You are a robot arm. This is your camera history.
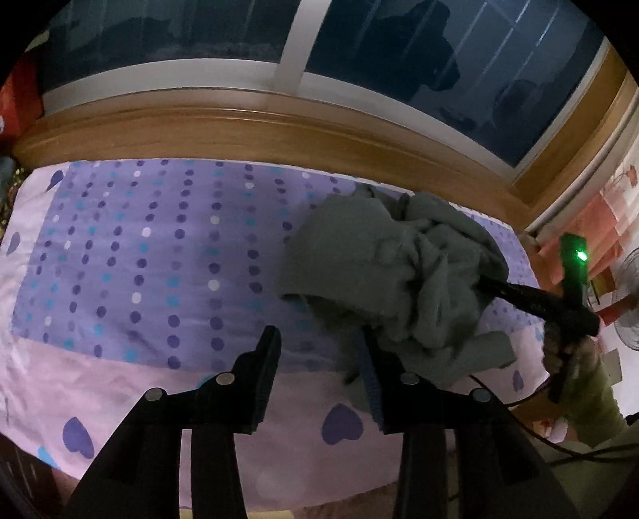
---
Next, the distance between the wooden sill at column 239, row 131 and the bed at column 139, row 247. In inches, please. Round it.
Estimated: 8in.
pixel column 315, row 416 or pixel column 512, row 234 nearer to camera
Pretty sure it's pixel column 315, row 416.
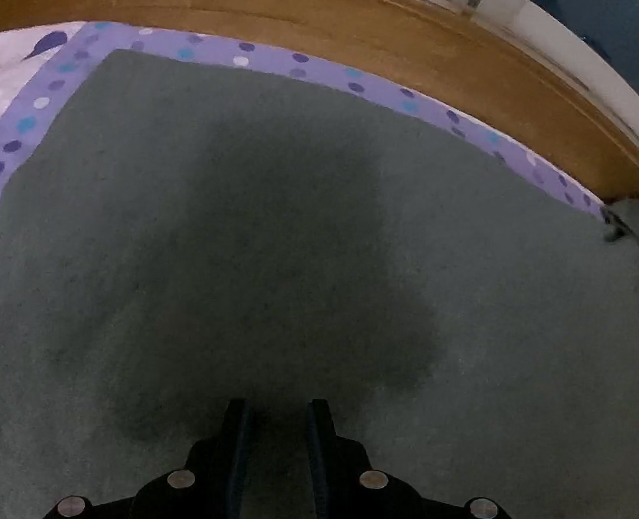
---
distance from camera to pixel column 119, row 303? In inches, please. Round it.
Looks like 5in.
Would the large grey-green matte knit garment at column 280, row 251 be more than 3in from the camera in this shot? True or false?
true
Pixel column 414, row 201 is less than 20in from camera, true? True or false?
true
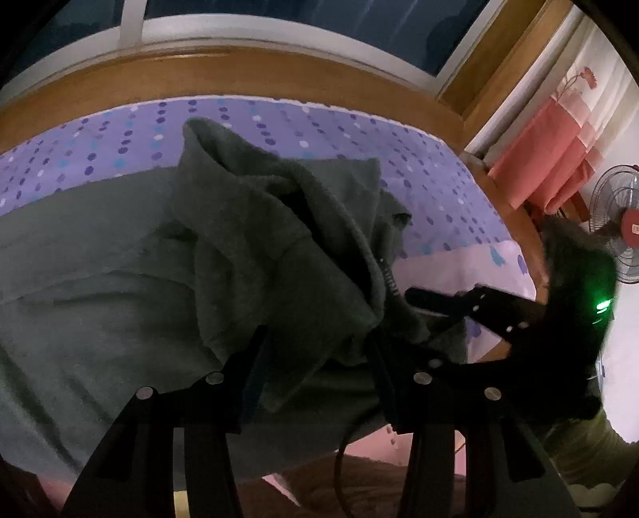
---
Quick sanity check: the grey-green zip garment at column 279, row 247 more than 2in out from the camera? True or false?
true
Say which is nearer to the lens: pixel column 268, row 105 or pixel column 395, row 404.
Pixel column 395, row 404, by the look of it.
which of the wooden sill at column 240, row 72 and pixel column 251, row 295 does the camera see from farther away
The wooden sill at column 240, row 72 lies farther out.
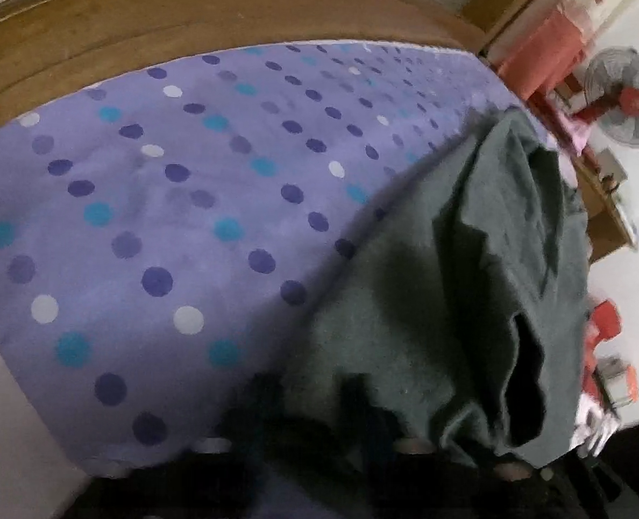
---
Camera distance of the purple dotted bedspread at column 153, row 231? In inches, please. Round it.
5in from the camera.
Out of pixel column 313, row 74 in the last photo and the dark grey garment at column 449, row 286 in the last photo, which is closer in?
The dark grey garment at column 449, row 286 in the last photo sits closer.
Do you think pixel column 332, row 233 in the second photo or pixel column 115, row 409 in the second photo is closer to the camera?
Pixel column 115, row 409 in the second photo is closest.
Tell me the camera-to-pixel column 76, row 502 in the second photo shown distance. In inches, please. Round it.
2in.
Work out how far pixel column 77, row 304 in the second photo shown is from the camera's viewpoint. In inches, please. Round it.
Roughly 4in.
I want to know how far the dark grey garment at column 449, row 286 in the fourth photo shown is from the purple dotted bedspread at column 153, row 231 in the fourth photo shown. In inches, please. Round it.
I'd say 6in.
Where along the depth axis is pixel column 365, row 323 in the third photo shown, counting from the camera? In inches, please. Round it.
It's roughly 4in from the lens.
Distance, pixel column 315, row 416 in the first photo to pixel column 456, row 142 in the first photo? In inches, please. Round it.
I get 23in.
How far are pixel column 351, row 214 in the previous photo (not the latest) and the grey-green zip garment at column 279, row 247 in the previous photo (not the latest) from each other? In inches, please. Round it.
Just about 4in.
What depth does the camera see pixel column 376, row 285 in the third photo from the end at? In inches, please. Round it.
Pixel column 376, row 285 in the third photo from the end sits about 6in away.
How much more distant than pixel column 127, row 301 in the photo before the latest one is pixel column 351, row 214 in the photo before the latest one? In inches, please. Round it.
Around 3in deeper.
